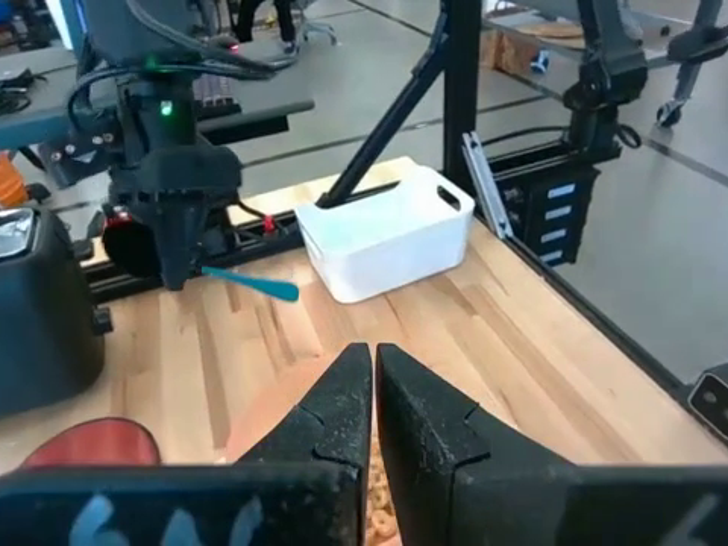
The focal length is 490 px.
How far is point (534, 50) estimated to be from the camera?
3107mm

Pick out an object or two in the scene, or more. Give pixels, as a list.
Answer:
- teal handle [251, 284]

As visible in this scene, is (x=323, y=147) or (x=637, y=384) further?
(x=323, y=147)

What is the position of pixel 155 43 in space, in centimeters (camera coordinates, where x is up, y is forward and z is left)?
(14.2, 29.4, 12.9)

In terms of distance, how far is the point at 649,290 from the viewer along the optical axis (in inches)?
67.54

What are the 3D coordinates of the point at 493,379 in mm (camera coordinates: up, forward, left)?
(-104, 488, -125)

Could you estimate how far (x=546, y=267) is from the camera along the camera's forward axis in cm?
60.9

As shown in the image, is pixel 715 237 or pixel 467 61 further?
pixel 715 237

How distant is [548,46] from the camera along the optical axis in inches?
104.19

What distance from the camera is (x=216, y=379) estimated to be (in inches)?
20.20

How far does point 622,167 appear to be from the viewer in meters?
2.37

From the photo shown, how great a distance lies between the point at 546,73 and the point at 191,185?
330.7 centimetres

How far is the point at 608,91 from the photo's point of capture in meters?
0.69

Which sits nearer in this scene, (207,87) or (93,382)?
(93,382)

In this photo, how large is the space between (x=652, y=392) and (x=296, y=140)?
2.64 metres

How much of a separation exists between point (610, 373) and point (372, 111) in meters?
2.86

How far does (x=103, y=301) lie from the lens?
2.049 ft

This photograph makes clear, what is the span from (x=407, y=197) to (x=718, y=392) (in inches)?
15.82
